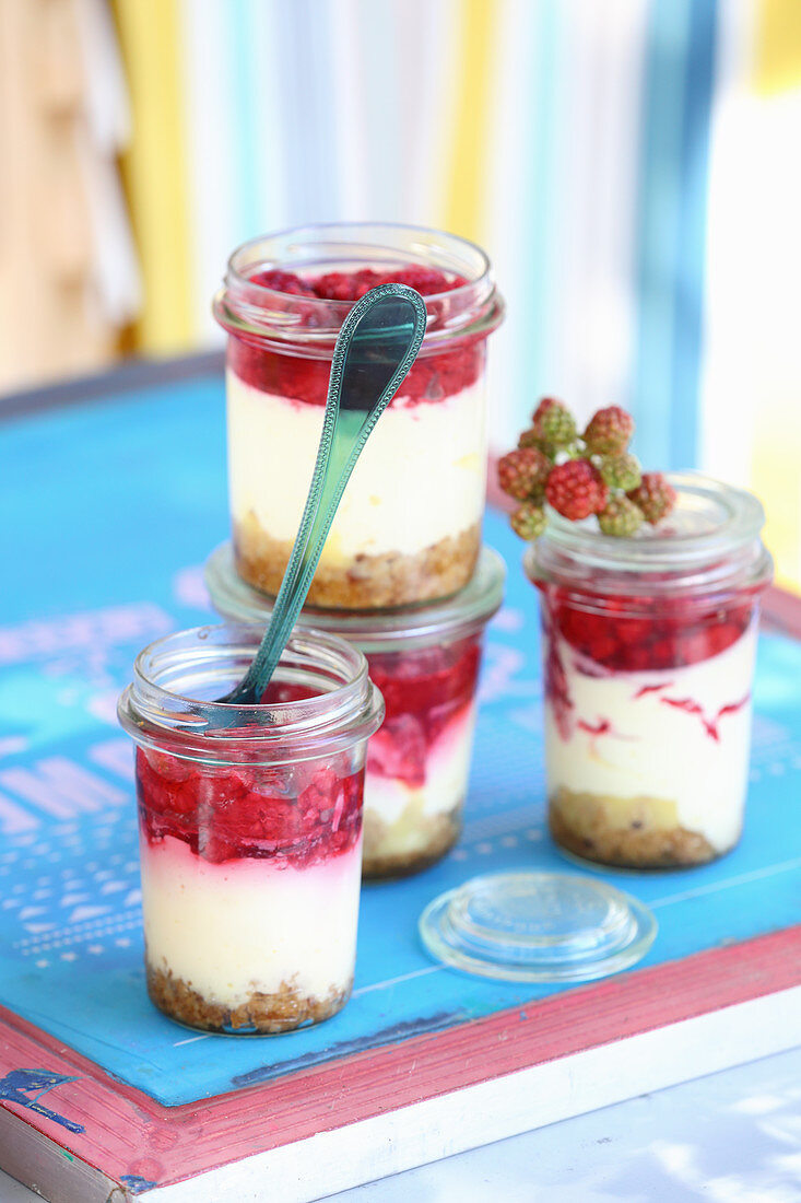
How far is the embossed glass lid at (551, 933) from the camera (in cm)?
89.6
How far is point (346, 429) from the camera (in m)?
0.85
